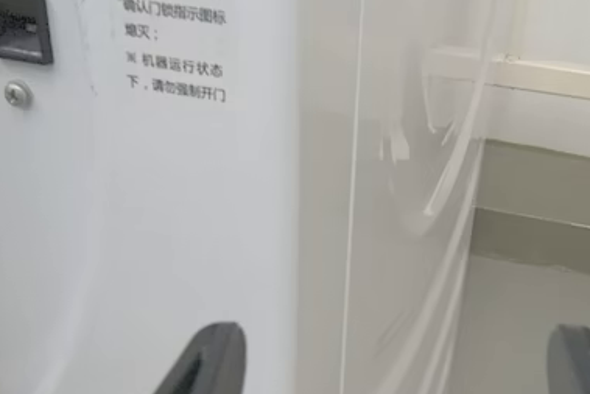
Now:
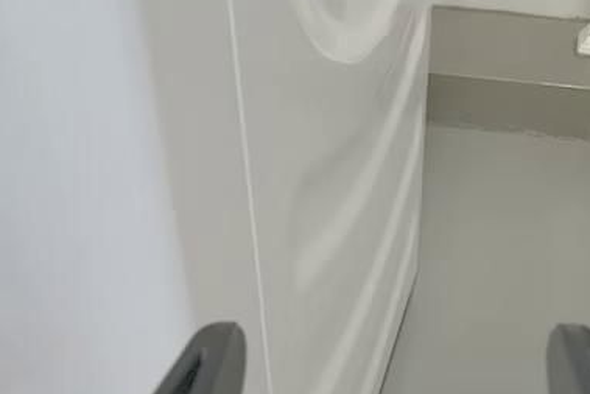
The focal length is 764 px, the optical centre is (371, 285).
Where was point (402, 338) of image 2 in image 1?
out of view
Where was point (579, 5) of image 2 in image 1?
out of view
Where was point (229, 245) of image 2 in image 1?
out of view
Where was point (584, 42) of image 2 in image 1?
out of view
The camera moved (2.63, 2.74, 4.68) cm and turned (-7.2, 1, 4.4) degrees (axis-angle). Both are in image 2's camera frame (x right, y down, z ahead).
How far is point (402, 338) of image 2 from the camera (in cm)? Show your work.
Same point in image 1: out of view, so can't triangulate
Depth by eye ≈ 72.2 cm
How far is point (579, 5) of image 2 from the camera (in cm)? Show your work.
Same point in image 1: out of view, so can't triangulate
Depth by eye ≈ 113.7 cm
